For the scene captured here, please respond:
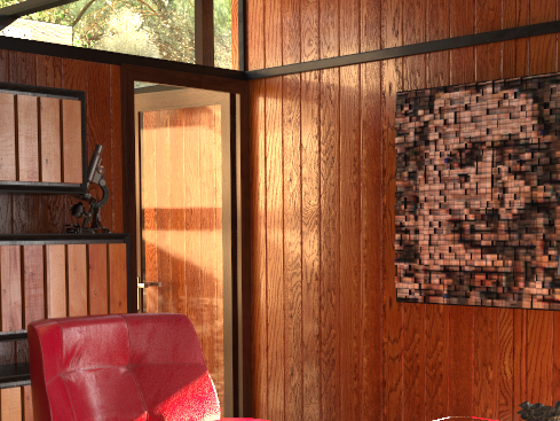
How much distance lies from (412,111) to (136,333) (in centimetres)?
163

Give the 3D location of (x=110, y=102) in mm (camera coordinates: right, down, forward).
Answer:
(-720, -454, 4391)

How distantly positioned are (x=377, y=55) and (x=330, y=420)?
1628mm

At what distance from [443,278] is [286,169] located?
41.4 inches

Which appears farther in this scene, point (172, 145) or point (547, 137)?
point (172, 145)

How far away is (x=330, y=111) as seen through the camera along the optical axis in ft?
15.0

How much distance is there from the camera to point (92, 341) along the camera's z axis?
119 inches

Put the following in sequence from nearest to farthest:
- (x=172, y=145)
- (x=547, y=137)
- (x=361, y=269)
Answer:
(x=547, y=137), (x=361, y=269), (x=172, y=145)

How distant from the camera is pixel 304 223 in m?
4.69

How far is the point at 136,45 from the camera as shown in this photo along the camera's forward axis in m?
4.53

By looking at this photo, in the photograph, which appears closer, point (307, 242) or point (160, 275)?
point (307, 242)

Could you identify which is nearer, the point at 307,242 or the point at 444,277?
the point at 444,277

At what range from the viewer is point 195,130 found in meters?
5.10

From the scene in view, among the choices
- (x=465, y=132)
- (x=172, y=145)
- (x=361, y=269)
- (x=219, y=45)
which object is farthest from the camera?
(x=172, y=145)

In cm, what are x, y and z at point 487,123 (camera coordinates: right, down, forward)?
(80, -33, 392)

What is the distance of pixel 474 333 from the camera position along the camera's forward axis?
4013mm

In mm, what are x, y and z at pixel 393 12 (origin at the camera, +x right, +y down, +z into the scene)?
(477, -828, 4334)

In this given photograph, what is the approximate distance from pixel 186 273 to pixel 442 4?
188 cm

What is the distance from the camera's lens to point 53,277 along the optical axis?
150 inches

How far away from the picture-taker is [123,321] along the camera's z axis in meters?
3.11

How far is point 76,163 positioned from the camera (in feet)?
12.7

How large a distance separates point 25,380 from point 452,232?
1.73 metres

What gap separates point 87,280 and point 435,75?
1.62m
